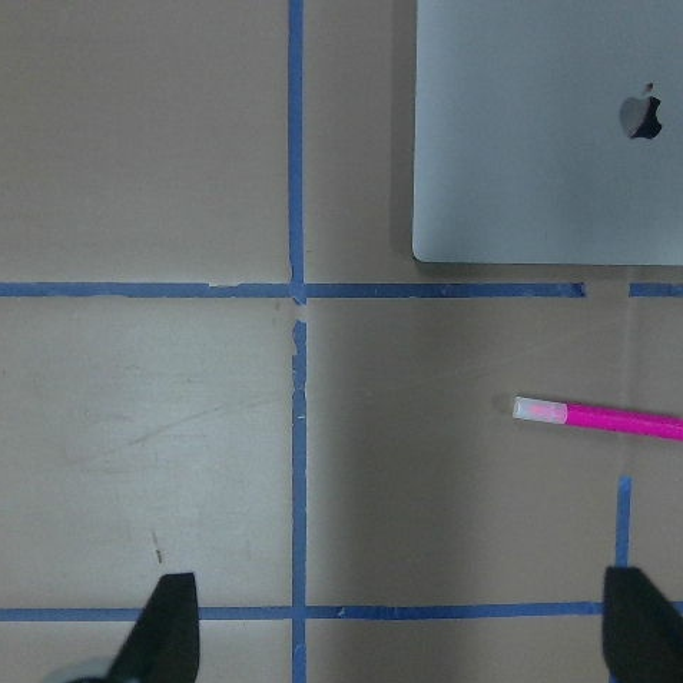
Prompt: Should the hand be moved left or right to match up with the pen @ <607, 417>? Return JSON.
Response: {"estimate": "right"}

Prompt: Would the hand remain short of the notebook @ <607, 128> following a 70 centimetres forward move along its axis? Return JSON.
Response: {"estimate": false}

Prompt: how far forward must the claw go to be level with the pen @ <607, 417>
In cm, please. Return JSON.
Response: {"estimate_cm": 31.7}

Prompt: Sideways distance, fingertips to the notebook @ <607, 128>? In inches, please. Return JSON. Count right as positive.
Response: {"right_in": 6.5}

